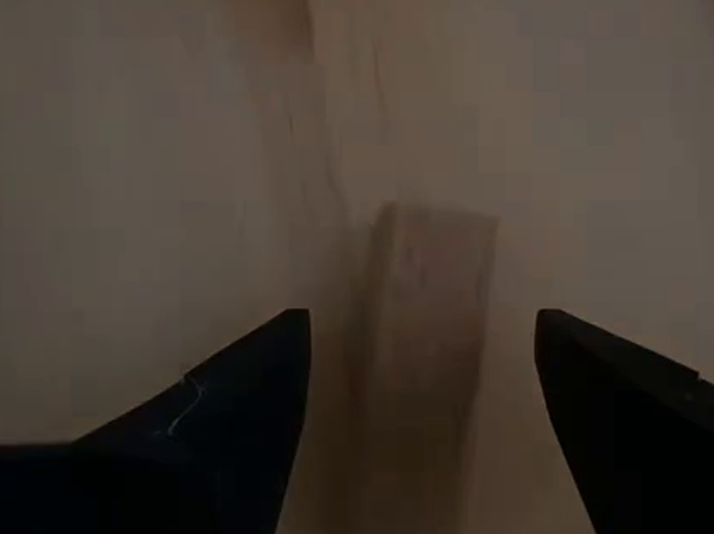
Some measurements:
The gripper's remaining advance to be level with the plain wooden bar at (424, 322) is 1.6 centimetres.
